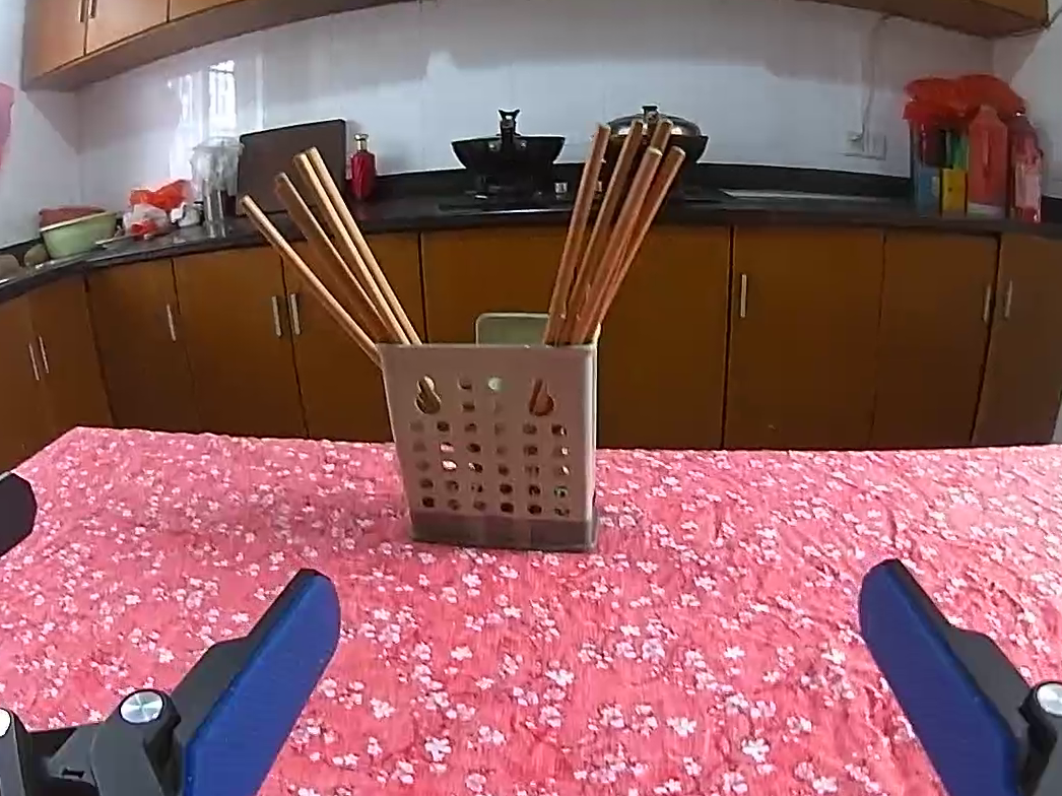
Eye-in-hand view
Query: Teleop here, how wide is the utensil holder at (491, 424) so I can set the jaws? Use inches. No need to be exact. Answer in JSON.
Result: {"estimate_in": 5}
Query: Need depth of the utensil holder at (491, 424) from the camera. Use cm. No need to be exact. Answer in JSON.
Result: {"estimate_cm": 37}
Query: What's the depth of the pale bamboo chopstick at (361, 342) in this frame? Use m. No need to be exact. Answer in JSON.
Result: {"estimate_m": 0.37}
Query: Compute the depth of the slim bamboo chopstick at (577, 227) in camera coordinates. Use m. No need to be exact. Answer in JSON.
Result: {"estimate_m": 0.31}
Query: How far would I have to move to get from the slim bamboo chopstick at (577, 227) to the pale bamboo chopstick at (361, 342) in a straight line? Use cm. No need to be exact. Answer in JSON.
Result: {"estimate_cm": 16}
